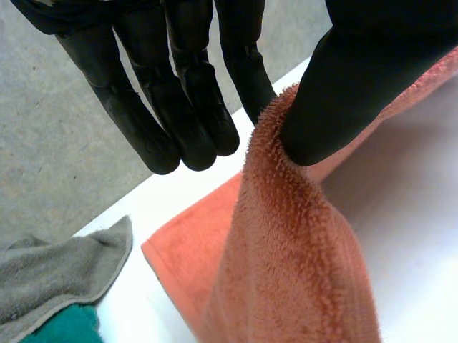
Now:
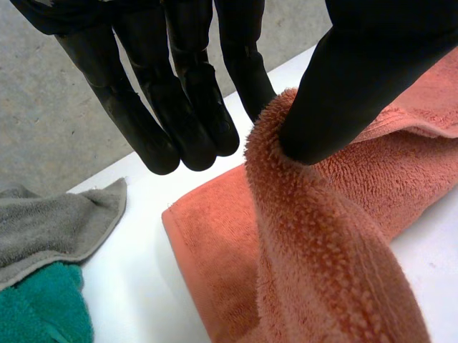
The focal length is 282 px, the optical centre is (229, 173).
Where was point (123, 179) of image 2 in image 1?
[127, 216]
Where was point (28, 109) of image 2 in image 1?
[32, 161]
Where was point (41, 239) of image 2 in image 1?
[56, 284]
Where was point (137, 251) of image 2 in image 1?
[147, 285]
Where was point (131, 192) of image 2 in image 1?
[136, 228]
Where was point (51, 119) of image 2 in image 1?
[53, 168]
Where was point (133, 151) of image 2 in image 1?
[134, 188]
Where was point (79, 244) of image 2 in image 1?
[91, 285]
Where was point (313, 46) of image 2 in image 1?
[293, 68]
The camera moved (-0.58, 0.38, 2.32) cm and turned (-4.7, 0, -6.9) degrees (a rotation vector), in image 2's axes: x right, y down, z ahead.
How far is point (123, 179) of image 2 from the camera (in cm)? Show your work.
In image 1: (127, 216)
Lens distortion: small
With the camera's turn undone = (127, 216) rotated by (4.7, 0, 6.9) degrees = (125, 180)
Disparity in x = 125 - 123 = 2 px, too small to triangulate
Estimated depth ≈ 51.8 cm
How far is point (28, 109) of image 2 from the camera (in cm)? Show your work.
In image 1: (32, 161)
Lens distortion: small
With the camera's turn undone = (32, 161) rotated by (4.7, 0, 6.9) degrees = (34, 114)
Disparity in x = 34 - 28 = 6 px, too small to triangulate
Estimated depth ≈ 52.9 cm
